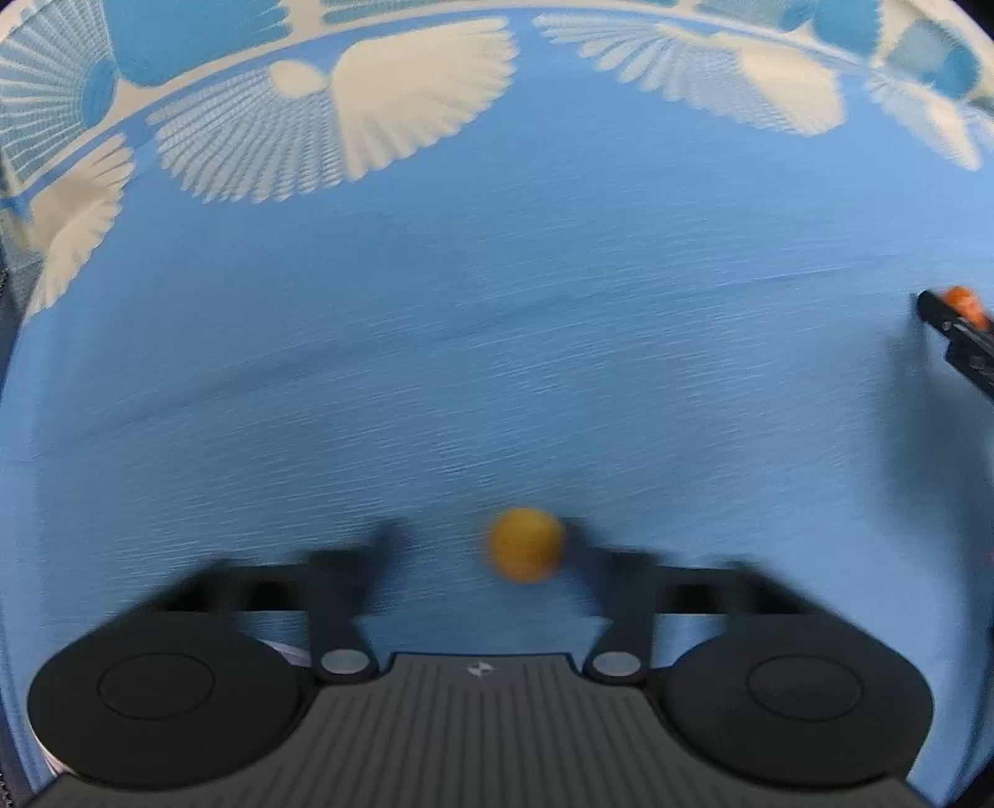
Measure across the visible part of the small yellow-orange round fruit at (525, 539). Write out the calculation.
Actual size ≈ 2.6 cm
Edge pixels: (516, 582), (532, 507)
Size in pixels = √((532 − 516)² + (582 − 507)²) = 77 px
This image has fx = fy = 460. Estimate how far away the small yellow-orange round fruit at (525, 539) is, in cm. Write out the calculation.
Depth = focal length × actual size / size in pixels = 460 × 2.6 / 77 = 15.5 cm
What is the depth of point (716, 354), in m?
0.173
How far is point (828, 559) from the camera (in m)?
0.143
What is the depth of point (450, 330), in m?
0.185
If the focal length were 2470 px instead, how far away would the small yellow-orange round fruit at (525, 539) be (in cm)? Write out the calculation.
Depth = focal length × actual size / size in pixels = 2470 × 2.6 / 77 = 83.4 cm
